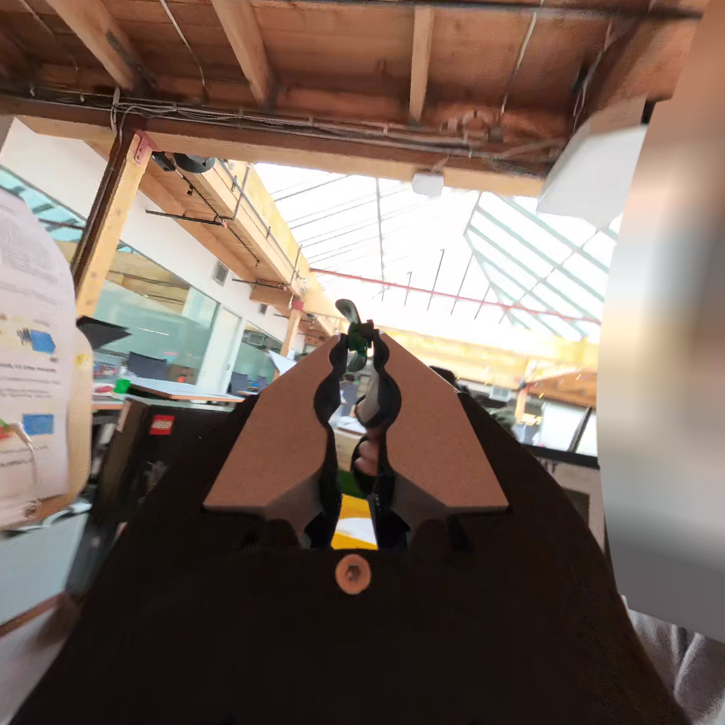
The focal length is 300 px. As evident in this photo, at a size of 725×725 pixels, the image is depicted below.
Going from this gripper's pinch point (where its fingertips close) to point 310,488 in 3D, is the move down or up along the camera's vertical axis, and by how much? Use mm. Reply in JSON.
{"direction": "down", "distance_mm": 43}

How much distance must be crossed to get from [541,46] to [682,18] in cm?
81.1

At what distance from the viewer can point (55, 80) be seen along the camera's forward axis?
112.32 inches

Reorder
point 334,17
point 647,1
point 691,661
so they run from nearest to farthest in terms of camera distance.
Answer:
point 691,661
point 647,1
point 334,17

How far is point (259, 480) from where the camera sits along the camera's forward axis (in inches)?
2.73

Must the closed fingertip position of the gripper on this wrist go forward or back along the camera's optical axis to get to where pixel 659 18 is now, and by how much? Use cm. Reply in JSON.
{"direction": "forward", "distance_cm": 120.2}

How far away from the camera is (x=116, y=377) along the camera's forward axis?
6.402 ft

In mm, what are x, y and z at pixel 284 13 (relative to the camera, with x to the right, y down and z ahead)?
(-528, -2377, 2071)

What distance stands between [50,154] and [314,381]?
16.378 feet

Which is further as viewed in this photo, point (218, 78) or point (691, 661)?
point (218, 78)

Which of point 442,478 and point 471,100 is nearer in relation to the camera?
point 442,478

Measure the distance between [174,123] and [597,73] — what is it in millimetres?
3239

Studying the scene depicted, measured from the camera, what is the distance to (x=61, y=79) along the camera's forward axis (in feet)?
9.33

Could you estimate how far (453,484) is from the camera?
6.8cm

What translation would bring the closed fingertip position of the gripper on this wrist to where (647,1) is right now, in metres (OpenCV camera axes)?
(1.455, -1.830, 1.402)

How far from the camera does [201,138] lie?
2599 millimetres

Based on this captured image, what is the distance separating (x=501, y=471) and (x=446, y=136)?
2.93 m

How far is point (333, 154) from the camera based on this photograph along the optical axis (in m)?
2.46

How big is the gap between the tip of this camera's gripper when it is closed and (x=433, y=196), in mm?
2847

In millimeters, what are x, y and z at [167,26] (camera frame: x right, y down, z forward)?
(-1488, -2555, 2316)

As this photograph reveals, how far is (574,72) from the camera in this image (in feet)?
6.67

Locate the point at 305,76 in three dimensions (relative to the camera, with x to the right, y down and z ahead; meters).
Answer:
(-0.459, -2.315, 2.458)

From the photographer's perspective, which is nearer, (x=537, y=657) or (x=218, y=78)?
(x=537, y=657)

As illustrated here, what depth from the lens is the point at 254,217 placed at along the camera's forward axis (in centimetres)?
478.6

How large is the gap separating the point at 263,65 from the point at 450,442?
10.892ft

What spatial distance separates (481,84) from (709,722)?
10.279 feet

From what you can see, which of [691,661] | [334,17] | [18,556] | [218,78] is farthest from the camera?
[218,78]
